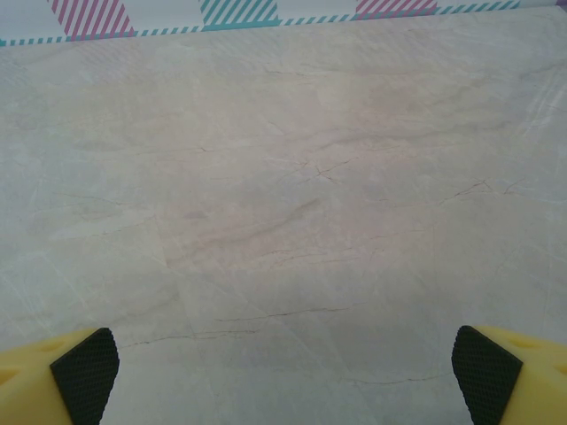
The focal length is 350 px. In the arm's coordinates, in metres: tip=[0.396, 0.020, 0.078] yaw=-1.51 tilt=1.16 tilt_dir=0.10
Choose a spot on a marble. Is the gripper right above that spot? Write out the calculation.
Marble: at (284, 210)
Going straight down, the gripper lands at: (298, 402)
Error right in the picture ≈ -0.004 m
Error up in the picture ≈ 0.103 m
Picture right, in the arm's axes = (cos(yaw), sin(yaw)) = (cos(-1.51), sin(-1.51)) = (0.061, -0.998)
Picture up, in the arm's axes = (-sin(yaw), cos(yaw)) = (0.998, 0.061)
Move = error right × picture right + error up × picture up = -0.004 × (0.061, -0.998) + 0.103 × (0.998, 0.061) = (0.103, 0.010) m
New position = tip + move = (0.396, 0.020) + (0.103, 0.010) = (0.499, 0.030) m
Length of the move = √(0.103² + 0.010²) = 0.103 m
Lined up (within 0.02 m)? 0.103 ≥ 0.02, so no
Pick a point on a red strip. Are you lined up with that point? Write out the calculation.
Red strip: at (103, 31)
Going straight down, the gripper lands at: (298, 402)
Error right in the picture ≈ -0.208 m
Error up in the picture ≈ 0.379 m
Picture right, in the arm's axes = (cos(yaw), sin(yaw)) = (cos(-1.51), sin(-1.51)) = (0.061, -0.998)
Picture up, in the arm's axes = (-sin(yaw), cos(yaw)) = (0.998, 0.061)
Move = error right × picture right + error up × picture up = -0.208 × (0.061, -0.998) + 0.379 × (0.998, 0.061) = (0.366, 0.231) m
New position = tip + move = (0.396, 0.020) + (0.366, 0.231) = (0.762, 0.251) m
Length of the move = √(0.366² + 0.231²) = 0.433 m
Lined up (within 0.02 m)? 0.433 ≥ 0.02, so no
